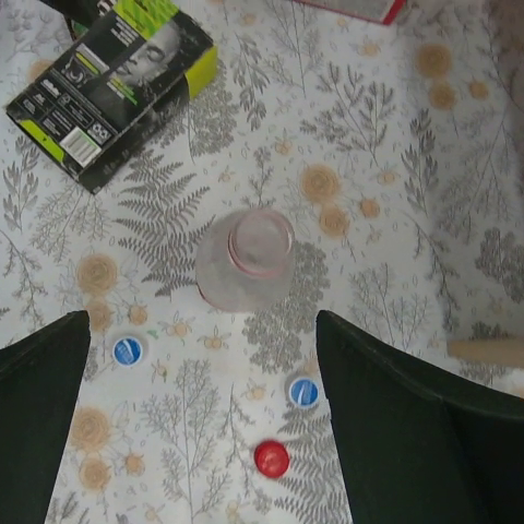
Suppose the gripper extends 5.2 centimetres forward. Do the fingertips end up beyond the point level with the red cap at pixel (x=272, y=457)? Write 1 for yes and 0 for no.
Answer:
1
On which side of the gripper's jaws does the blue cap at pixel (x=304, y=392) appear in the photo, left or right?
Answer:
right
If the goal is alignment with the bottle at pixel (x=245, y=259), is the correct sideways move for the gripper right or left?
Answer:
right
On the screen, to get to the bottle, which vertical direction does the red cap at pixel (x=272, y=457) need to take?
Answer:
up
